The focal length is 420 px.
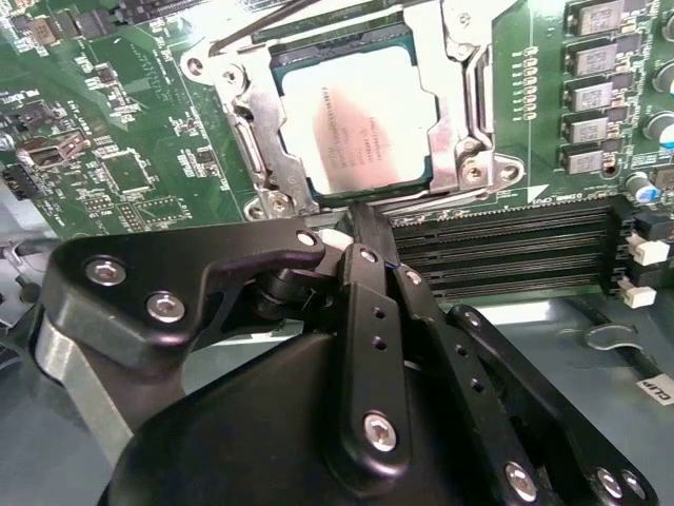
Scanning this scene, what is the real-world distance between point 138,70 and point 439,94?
0.098 m

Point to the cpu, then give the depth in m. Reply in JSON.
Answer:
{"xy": [358, 120], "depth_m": 0.131}

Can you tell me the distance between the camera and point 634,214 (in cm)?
13.7

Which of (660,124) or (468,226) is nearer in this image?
(660,124)

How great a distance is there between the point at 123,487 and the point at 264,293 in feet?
0.199

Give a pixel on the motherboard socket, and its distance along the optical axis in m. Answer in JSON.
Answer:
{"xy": [244, 127], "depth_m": 0.138}

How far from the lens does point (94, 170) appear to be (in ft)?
0.535

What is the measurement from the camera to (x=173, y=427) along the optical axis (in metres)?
0.057

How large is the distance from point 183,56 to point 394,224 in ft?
0.305

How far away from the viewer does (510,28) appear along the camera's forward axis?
0.118 metres

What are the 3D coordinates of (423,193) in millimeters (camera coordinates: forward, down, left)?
(146, -20, -31)

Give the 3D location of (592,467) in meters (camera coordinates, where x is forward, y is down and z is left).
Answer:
(0.079, 0.042, -0.050)

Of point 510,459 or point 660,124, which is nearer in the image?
point 510,459

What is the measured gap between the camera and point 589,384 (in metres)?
0.149

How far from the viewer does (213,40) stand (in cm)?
12.8

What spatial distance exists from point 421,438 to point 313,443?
22mm

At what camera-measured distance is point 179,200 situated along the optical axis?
0.167 metres

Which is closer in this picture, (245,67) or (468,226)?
(245,67)

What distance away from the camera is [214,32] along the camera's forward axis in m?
0.127
